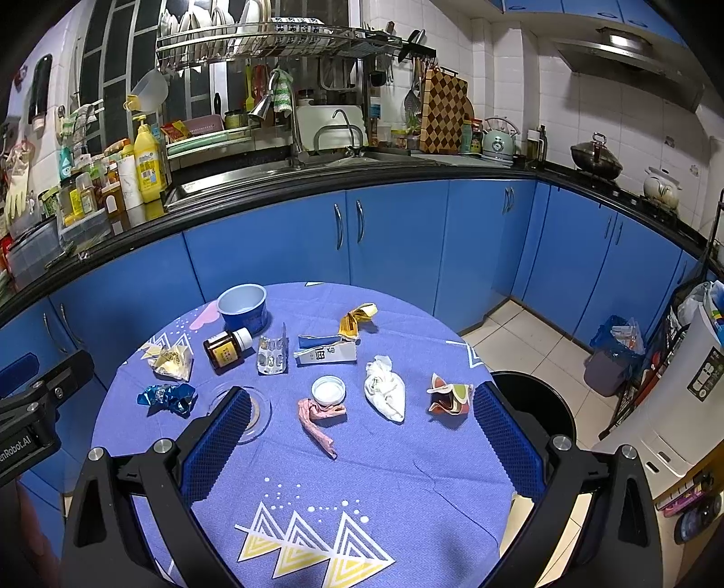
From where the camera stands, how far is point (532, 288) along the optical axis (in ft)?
4.456

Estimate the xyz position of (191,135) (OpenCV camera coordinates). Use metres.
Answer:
(-0.581, -0.591, 0.681)

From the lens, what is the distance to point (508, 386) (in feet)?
1.446

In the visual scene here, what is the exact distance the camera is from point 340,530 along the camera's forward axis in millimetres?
197

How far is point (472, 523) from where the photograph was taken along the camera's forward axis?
19.1 cm

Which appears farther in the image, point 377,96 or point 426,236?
point 377,96

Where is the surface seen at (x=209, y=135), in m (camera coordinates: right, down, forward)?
(-0.473, -0.535, 0.645)

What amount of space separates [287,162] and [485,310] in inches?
45.78

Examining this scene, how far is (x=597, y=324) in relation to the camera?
103.3 cm

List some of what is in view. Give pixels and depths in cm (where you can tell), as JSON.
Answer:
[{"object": "black round bin", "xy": [534, 407]}, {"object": "crushed gold wrapper", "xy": [349, 325], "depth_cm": 41.7}, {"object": "balled white tissue", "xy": [386, 395], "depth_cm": 31.0}, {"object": "twisted pink wrapper", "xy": [312, 425], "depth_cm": 27.9}, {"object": "white lid", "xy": [328, 391], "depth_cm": 33.4}, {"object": "folded coloured paper", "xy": [450, 395], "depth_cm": 27.3}]

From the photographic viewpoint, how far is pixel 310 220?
1.987 ft

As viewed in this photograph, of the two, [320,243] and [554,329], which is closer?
[320,243]

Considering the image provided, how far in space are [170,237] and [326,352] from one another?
395 millimetres

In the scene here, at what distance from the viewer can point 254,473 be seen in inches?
9.51

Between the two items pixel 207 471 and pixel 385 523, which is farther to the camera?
pixel 385 523

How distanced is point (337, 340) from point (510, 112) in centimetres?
178.3

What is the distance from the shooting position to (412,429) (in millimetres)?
291

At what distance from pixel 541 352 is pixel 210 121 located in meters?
1.757
